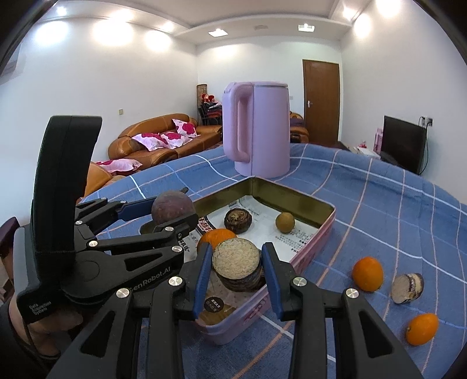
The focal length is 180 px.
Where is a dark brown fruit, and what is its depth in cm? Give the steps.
Pixel: (237, 221)
Endpoints: (226, 213), (249, 227)
Size in pixels = sqrt((249 - 226)^2 + (227 - 213)^2) = 27 px
Real size: about 3.7 cm
Depth = focal length * real size / size in pixels = 180 * 3.7 / 27 = 24.7 cm
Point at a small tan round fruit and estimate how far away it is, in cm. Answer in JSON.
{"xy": [285, 222], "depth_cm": 22.5}
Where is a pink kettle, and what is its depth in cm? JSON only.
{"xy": [258, 128], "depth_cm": 34.3}
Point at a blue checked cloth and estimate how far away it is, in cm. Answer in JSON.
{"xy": [379, 204], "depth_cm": 26.5}
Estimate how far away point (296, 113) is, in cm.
345.3
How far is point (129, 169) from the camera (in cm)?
123.9
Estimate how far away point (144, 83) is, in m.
2.338
